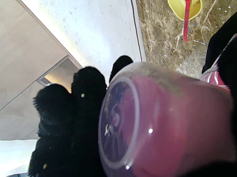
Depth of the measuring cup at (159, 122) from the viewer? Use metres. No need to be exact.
About 0.06 m.
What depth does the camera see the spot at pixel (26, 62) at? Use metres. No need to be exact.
About 0.41 m.
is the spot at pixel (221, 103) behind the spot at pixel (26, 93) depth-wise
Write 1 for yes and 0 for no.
0
